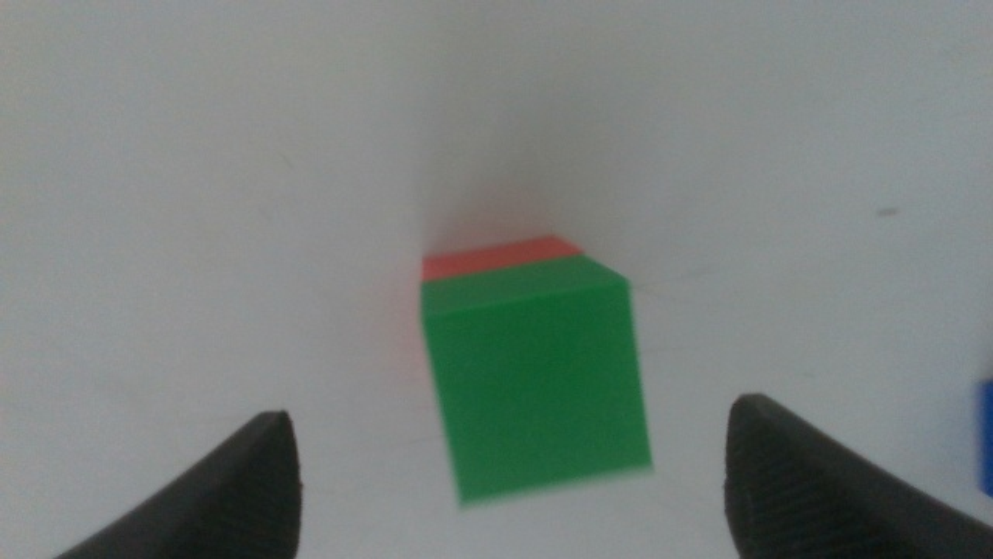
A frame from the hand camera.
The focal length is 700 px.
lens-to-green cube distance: 142 millimetres
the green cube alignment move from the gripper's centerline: right 3 millimetres, up 11 millimetres
